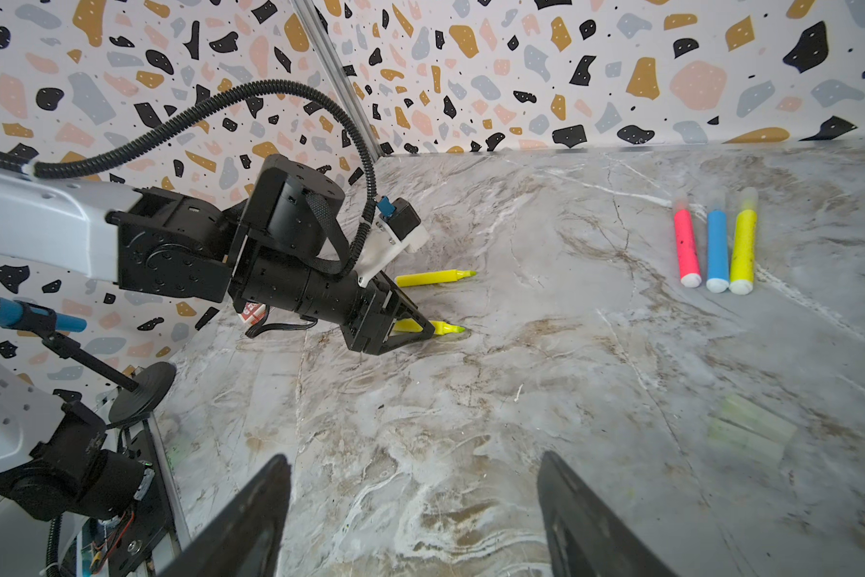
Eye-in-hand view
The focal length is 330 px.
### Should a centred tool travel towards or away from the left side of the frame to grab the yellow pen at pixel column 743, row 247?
away from

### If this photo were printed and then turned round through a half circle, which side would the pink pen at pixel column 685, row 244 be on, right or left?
left

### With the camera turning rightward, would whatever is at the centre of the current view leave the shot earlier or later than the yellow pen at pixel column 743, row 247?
earlier

